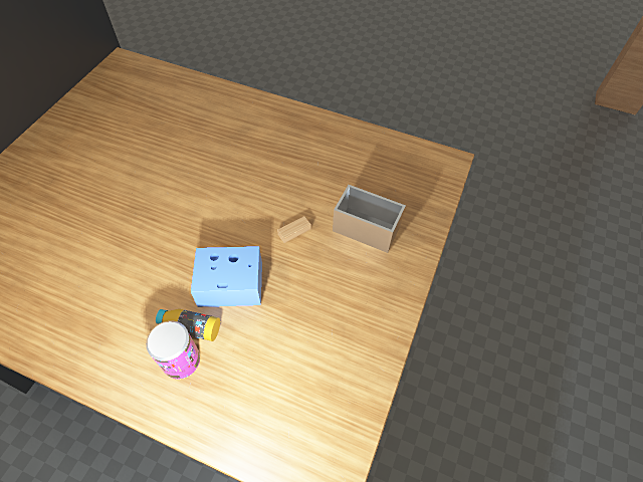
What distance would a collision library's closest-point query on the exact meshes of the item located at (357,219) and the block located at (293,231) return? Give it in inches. 2
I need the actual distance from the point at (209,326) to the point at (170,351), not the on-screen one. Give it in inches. 4
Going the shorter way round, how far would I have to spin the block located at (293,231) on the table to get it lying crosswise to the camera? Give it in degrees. 33
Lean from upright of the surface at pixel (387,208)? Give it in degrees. 0
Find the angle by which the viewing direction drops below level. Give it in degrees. 57
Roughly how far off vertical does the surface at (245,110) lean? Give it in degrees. 90
